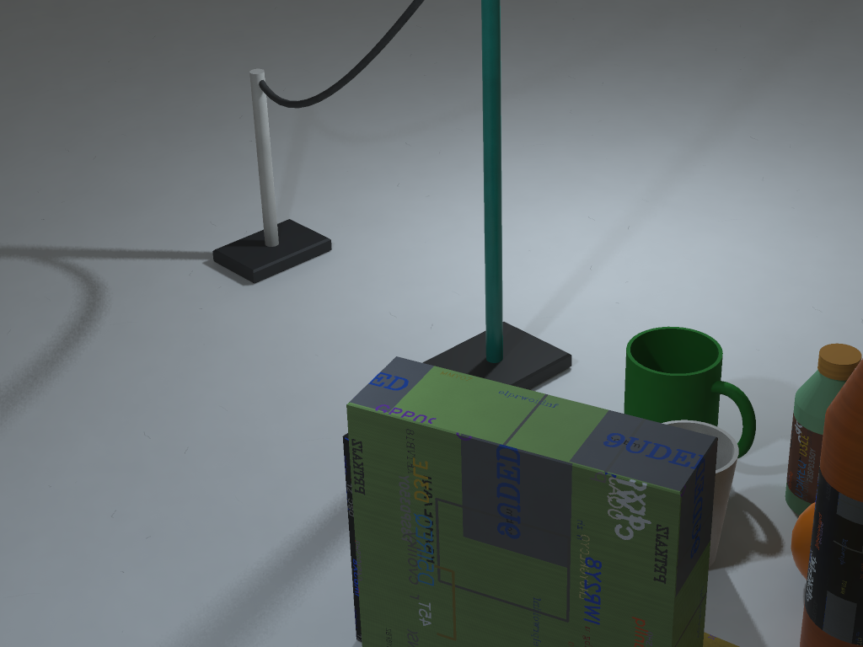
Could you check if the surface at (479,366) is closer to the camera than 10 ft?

yes

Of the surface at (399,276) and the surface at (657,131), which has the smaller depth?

surface at (399,276)

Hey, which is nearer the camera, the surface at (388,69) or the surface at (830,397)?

surface at (830,397)

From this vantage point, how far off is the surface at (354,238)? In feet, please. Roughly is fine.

5

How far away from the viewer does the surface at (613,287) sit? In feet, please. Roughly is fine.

5

